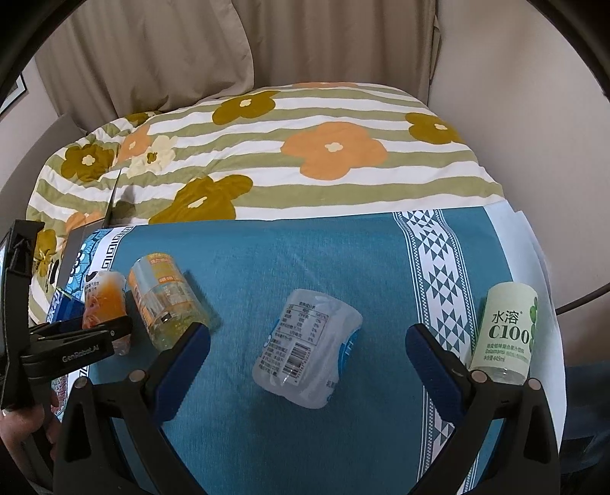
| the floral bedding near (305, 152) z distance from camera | 59.7 cm |
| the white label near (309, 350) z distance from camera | 13.7 cm |
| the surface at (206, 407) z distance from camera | 17.0 cm |
